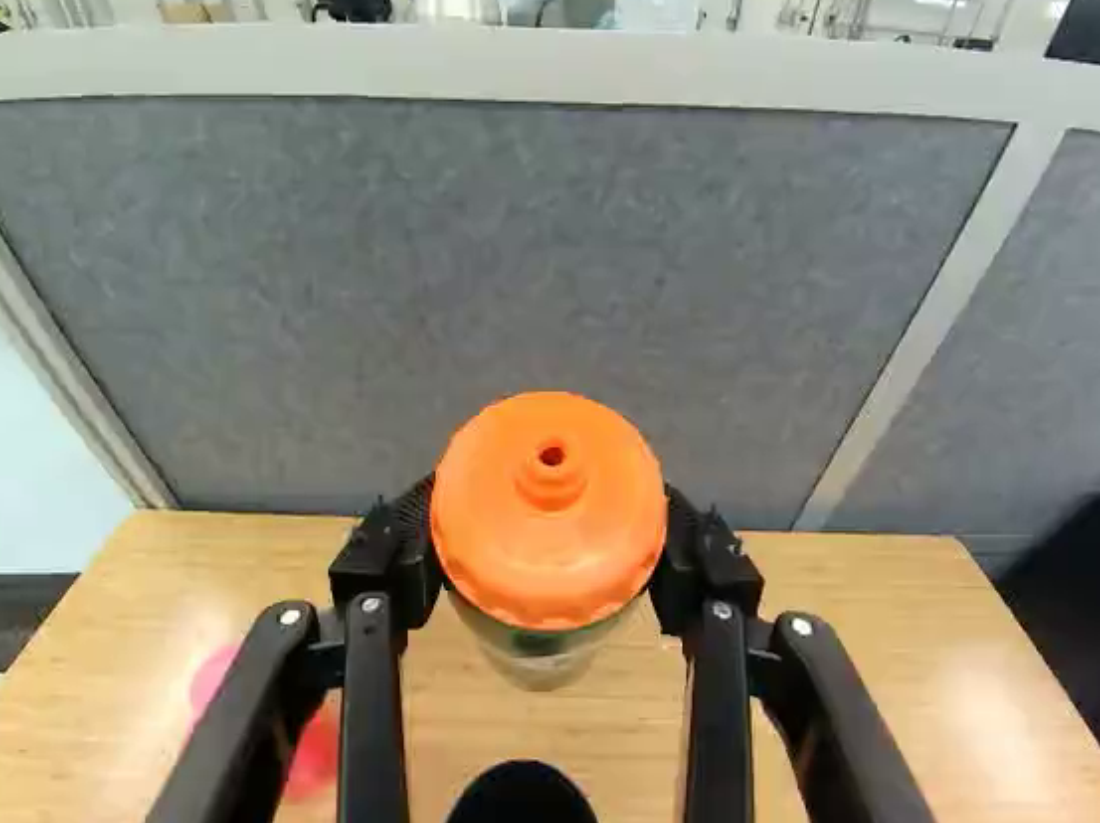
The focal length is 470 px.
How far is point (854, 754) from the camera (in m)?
0.089
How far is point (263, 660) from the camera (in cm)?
10.6
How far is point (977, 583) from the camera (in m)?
0.549
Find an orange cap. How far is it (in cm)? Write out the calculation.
Position in the image: (548, 501)
Endpoints: (548, 392), (548, 629)
Size in the image = 629 - 392 = 237 px
Real size ≈ 6.6 cm
Distance from the camera = focal length × real size / size in the image = 470 × 6.6 / 237 = 13.1 cm
